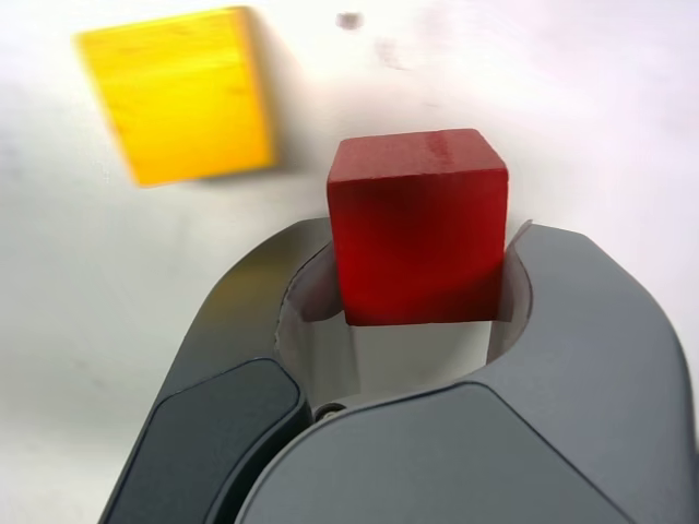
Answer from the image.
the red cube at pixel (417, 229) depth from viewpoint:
9.5 centimetres
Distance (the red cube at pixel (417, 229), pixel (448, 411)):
4.5 centimetres
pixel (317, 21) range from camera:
13.7 centimetres
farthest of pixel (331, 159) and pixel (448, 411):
Pixel (331, 159)
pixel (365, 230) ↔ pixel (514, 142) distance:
9.7 centimetres
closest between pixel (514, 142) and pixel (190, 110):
Pixel (190, 110)
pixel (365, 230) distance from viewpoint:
9.6 centimetres
